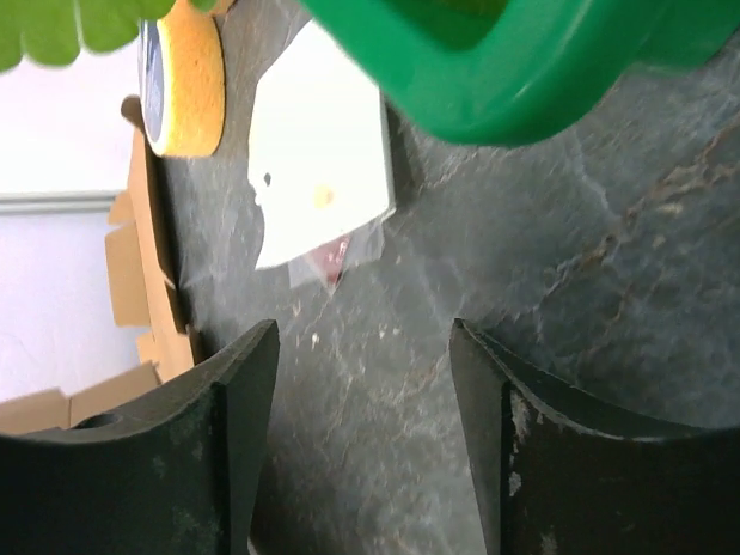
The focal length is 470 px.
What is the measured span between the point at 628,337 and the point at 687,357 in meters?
0.013

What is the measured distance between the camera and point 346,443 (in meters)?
0.233

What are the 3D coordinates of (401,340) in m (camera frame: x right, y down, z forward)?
(0.012, 0.025, 0.183)

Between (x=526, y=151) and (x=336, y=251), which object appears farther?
(x=336, y=251)

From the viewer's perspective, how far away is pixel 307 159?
20.6 centimetres

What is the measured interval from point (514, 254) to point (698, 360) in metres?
0.051

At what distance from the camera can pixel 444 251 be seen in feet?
0.515

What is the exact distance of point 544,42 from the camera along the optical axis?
0.050m

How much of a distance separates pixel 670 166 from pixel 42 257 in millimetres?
914

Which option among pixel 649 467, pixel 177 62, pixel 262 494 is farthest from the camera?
pixel 262 494

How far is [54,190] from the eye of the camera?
0.786 metres

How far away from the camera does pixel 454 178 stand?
0.149 metres

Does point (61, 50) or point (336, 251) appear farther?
point (336, 251)

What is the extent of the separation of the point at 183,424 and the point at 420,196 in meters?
0.113

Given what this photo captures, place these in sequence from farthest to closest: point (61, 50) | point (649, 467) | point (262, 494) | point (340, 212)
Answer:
1. point (262, 494)
2. point (340, 212)
3. point (61, 50)
4. point (649, 467)

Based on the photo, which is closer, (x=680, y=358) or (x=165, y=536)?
(x=165, y=536)

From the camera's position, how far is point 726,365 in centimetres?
9.2

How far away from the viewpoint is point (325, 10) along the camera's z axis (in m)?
0.085

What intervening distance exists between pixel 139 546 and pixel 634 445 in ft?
0.207

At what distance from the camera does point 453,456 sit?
16.5 centimetres

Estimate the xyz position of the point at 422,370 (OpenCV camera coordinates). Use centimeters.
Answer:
(2.0, 3.4, 17.4)

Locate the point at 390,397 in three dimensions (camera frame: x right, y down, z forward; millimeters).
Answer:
(8, 50, 195)

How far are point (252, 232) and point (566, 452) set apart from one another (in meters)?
0.272
